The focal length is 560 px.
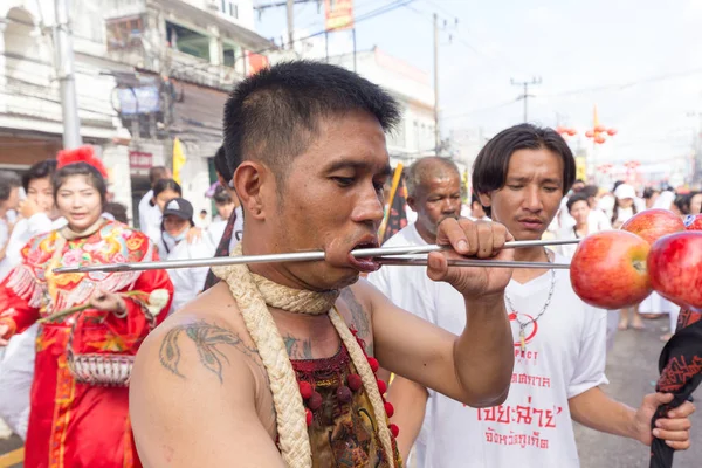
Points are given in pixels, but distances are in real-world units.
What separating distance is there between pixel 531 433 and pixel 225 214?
18.6ft

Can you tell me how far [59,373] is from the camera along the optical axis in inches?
135

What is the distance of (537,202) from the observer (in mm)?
2438

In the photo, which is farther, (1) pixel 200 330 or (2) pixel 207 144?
(2) pixel 207 144

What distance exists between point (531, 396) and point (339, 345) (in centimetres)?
100

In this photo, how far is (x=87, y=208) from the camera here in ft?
11.8

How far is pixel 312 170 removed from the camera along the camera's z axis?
1.39 metres

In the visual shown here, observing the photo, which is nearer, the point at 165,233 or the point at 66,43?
the point at 165,233

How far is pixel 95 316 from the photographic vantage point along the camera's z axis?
11.1ft

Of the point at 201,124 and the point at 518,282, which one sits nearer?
the point at 518,282

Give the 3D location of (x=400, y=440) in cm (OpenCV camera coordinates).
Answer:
(20, 83, 225)

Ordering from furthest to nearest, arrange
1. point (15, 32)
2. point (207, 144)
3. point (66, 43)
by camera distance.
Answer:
point (207, 144) → point (15, 32) → point (66, 43)

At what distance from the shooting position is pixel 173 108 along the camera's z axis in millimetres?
20781

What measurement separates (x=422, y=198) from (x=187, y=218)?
3263mm

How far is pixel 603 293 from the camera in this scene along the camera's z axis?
3.81ft

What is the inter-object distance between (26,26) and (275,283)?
58.1 ft

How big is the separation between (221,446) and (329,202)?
24.0 inches

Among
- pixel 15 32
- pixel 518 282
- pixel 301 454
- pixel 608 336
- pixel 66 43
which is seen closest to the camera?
pixel 301 454

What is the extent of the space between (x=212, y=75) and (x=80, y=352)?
22.0 meters

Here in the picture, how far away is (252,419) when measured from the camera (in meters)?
1.14

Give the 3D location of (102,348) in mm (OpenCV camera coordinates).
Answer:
(-1476, 677, 3328)

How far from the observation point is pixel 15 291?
3.51m

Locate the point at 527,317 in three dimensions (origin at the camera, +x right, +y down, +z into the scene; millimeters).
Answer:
(720, 342, 2293)
